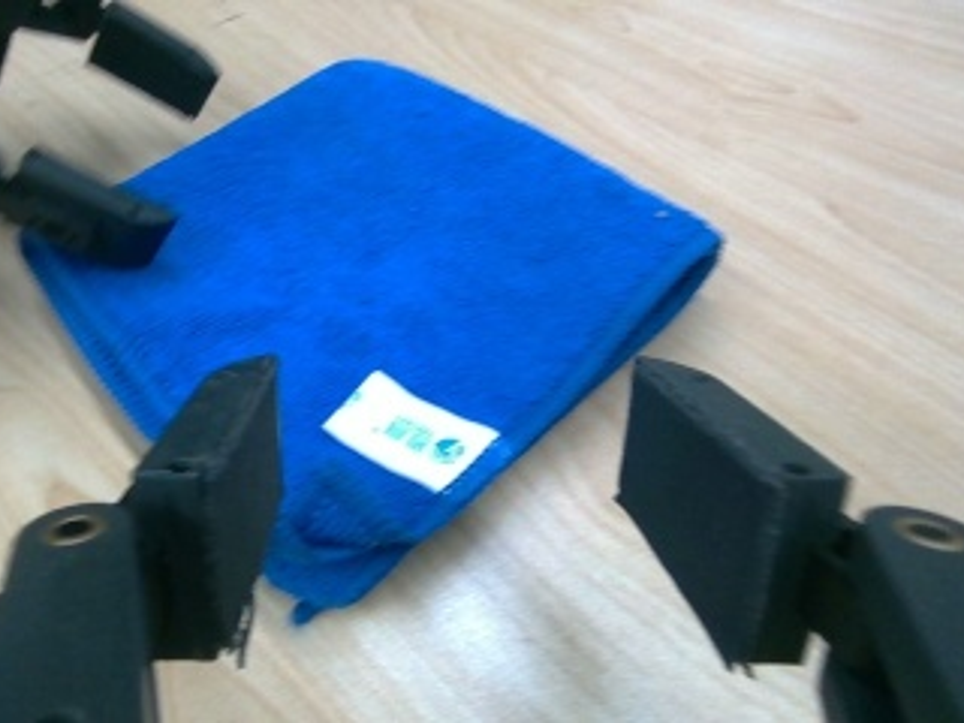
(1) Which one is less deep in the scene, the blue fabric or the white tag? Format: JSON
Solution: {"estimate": "white tag"}
